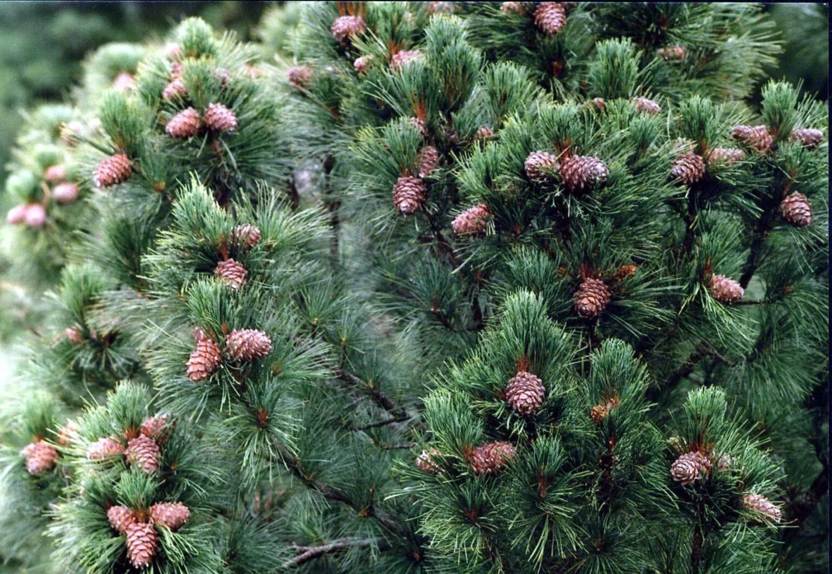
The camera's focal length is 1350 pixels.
In terms of distance to the camera, between point (119, 260) and point (603, 261) the larger belongs to point (119, 260).
The distance separating point (387, 223) and the pine cone near (583, 172) is roughly 0.28 m.
From the lens, the pine cone near (583, 172) is about 1.39 m away.
